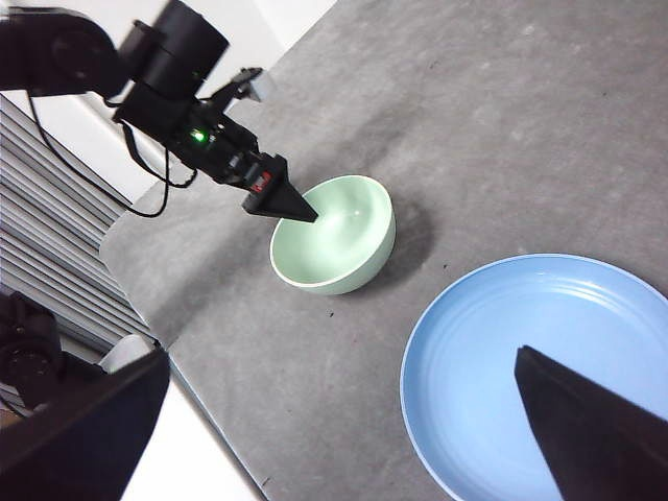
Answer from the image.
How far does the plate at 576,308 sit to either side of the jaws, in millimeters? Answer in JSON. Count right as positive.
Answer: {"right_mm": 180}
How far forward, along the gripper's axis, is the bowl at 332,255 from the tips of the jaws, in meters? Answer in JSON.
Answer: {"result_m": 0.371}
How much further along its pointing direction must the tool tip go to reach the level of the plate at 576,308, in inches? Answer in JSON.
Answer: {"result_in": 8.6}
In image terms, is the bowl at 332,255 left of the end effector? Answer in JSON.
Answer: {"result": true}
